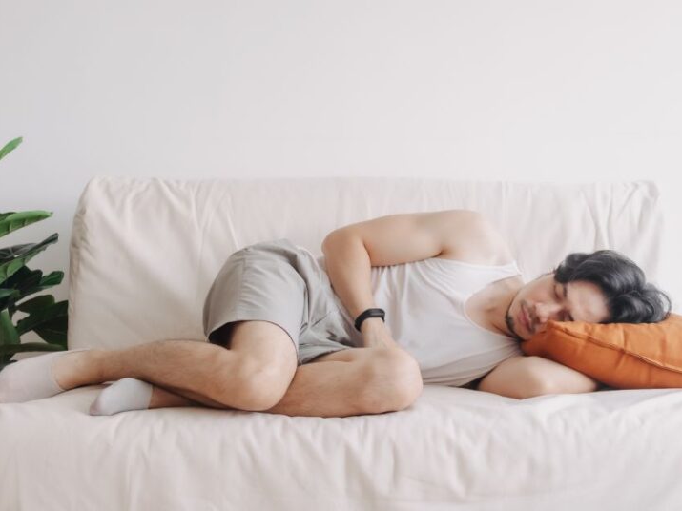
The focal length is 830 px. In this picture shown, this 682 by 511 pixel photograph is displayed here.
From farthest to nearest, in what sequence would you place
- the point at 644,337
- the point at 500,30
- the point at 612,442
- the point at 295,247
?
the point at 500,30 → the point at 295,247 → the point at 644,337 → the point at 612,442

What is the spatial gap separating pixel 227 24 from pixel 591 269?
1.41 metres

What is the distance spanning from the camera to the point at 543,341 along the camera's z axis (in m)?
1.81

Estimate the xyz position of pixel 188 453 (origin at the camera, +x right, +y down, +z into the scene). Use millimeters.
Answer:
(-257, 334, 1418)

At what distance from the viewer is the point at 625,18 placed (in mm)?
2580

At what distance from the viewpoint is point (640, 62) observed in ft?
8.48

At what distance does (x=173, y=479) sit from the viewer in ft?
4.61

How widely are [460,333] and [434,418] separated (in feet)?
1.61

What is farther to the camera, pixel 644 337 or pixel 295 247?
pixel 295 247

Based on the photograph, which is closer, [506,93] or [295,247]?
[295,247]

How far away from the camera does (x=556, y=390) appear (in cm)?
171

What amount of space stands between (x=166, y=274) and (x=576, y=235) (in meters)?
1.10

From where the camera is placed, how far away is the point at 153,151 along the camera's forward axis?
8.60ft

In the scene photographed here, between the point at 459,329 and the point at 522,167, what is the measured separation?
33.0 inches

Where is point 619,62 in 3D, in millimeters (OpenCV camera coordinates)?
(879, -610, 2587)

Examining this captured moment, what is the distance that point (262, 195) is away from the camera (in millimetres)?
2306

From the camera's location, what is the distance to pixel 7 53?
2.60 meters

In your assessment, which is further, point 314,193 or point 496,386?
point 314,193

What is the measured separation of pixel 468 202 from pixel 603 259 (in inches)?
20.4

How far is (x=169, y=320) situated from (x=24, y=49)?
1.06 meters

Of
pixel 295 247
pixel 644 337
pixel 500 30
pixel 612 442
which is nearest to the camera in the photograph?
pixel 612 442

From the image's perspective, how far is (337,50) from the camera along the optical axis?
2603 millimetres

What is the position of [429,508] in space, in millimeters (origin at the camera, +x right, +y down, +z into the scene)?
(151, 430, 1407)
